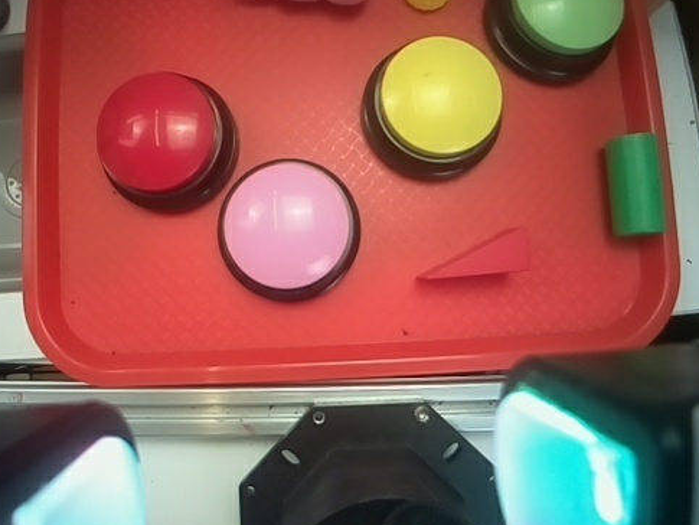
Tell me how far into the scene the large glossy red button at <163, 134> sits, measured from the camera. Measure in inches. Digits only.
10
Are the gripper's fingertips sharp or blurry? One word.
Blurry
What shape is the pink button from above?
The pink button is round.
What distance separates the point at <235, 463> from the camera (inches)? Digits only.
12
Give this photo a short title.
Colourful Buttons on a Tray
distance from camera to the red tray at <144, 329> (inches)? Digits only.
12
